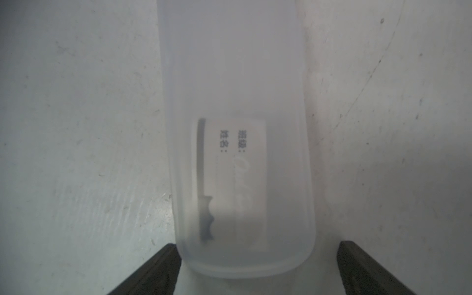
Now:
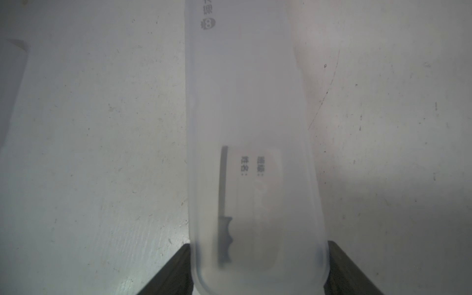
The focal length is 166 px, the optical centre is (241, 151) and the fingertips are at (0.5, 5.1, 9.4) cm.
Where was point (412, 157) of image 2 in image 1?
out of view
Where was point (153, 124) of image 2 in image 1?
[127, 79]
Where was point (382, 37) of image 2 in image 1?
out of view
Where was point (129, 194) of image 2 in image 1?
[94, 177]
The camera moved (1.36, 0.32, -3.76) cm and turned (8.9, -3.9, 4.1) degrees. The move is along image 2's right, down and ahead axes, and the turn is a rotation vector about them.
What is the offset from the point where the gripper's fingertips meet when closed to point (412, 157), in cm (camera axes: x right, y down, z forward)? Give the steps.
In image 1: out of view, so can't triangulate
Depth ≈ 11.6 cm
Right of the camera ≈ 12.1 cm
Down from the camera ≈ 0.4 cm
Offset = (right, down, depth) − fingertips = (12.1, 0.4, 11.6) − (0.5, 5.1, 9.4) = (11.6, -4.7, 2.2) cm
If I closed now, would that point be between the fingertips? no
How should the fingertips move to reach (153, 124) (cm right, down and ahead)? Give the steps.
In image 1: (127, 79)
Lens distortion: small
Without the rotation = (127, 79) rotated by (-8.9, 3.9, -4.1) degrees = (144, 117)
Parallax in x = 144 − 153 = -9 px, too small to triangulate
Depth ≈ 15.2 cm
Right of the camera = (x − centre x) × depth ÷ focal length = (153 − 241) × 15.2 ÷ 166 = -8.1 cm
Down from the camera = (y − centre y) × depth ÷ focal length = (124 − 151) × 15.2 ÷ 166 = -2.5 cm
Offset = (right, down, depth) − fingertips = (-8.1, -2.5, 15.2) − (0.5, 5.1, 9.4) = (-8.6, -7.6, 5.8) cm
If I closed now, would that point be between the fingertips? no
